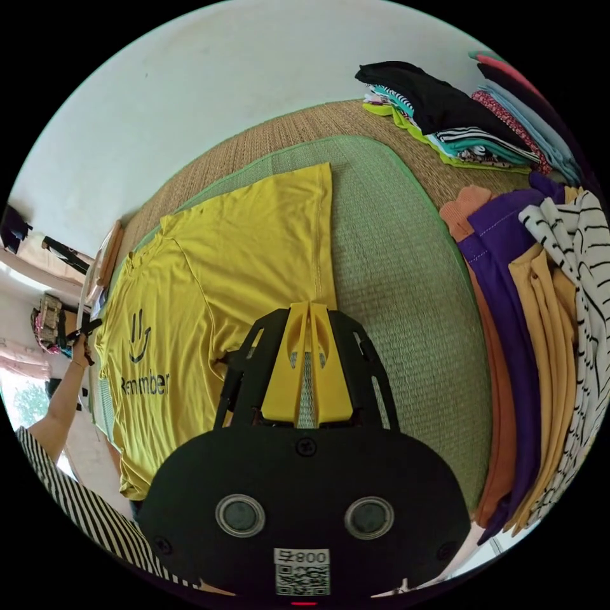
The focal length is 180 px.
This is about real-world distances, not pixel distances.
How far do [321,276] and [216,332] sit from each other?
0.16 metres

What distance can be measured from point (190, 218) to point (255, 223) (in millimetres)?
209

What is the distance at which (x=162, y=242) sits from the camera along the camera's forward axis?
0.34 meters

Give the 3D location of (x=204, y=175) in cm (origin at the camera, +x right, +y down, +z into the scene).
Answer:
(-28.2, -36.2, 35.3)

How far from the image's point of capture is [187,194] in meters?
0.35

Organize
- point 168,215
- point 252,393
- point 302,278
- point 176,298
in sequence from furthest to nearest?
point 168,215, point 176,298, point 302,278, point 252,393

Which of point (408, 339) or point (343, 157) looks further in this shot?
point (343, 157)

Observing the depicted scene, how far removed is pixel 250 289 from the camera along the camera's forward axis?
8.90 inches

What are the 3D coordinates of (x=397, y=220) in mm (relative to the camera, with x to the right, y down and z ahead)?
(112, -110, 190)

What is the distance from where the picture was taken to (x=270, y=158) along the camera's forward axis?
28.3cm

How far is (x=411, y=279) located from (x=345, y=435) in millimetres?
177

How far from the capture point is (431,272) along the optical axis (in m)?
0.17

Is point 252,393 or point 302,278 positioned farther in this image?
point 302,278

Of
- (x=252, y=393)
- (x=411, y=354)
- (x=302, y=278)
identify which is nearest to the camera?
(x=252, y=393)

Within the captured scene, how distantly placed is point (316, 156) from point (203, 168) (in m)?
0.36

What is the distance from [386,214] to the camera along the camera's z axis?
0.20 meters

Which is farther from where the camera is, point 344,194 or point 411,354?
point 344,194

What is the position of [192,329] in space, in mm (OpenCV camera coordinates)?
(-182, 33, 245)

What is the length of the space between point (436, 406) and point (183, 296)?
393 millimetres

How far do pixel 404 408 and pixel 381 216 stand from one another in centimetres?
22.4

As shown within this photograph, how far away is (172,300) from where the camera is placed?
0.28 metres

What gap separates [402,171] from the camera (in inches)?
7.95

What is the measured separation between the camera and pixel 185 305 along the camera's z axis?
261 millimetres
